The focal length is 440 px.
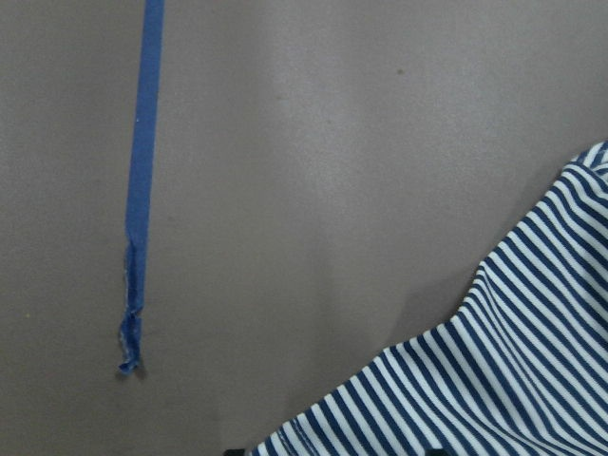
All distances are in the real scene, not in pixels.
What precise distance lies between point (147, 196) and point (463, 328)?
143mm

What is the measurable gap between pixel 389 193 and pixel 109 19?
0.530 feet

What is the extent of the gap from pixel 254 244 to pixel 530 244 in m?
0.120

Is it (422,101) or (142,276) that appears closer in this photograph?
(142,276)

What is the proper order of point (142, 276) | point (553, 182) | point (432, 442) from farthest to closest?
point (553, 182) > point (142, 276) > point (432, 442)

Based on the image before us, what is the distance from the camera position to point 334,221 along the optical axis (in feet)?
0.642

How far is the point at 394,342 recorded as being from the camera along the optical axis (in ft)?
0.601

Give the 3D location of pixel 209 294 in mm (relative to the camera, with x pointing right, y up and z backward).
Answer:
(-40, -26, -184)

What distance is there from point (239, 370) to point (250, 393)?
0.010 metres

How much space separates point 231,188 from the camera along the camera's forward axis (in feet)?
0.647

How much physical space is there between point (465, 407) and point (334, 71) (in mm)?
161

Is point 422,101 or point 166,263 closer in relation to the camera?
point 166,263

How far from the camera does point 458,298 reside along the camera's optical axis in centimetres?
19.0

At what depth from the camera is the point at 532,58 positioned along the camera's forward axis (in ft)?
0.735

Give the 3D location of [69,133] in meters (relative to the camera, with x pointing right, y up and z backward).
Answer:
(-0.107, 0.044, -0.201)

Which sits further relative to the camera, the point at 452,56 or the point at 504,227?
the point at 452,56

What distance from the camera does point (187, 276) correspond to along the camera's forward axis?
18.6 centimetres

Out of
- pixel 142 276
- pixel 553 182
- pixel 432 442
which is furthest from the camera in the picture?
pixel 553 182

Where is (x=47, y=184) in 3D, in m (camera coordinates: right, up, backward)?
(-0.113, 0.020, -0.194)

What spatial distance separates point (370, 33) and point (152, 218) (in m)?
0.140

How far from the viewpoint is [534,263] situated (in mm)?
191

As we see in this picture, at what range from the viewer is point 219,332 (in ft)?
0.592

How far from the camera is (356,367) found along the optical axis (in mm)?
180
